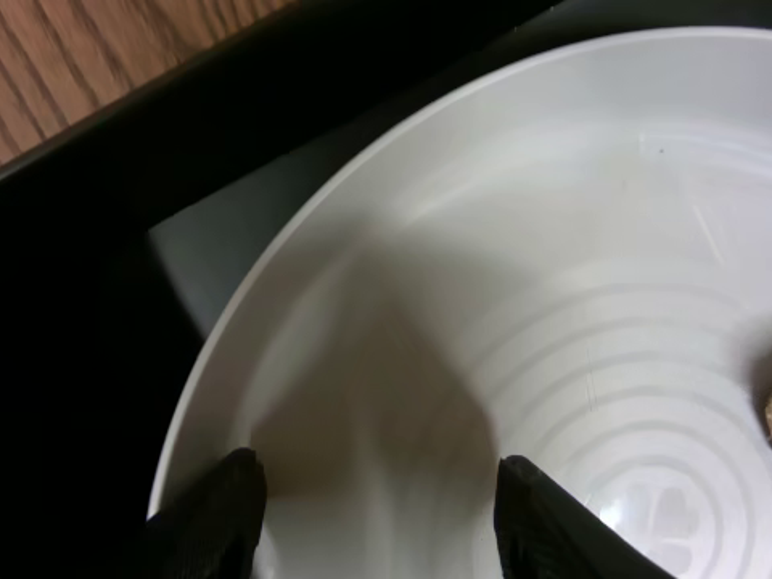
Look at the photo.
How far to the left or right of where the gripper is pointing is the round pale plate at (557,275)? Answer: 3.6 cm right.
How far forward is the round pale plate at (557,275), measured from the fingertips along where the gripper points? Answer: Approx. 2.3 cm.
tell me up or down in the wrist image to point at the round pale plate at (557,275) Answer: Up.
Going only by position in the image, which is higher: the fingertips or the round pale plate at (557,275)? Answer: The round pale plate at (557,275).
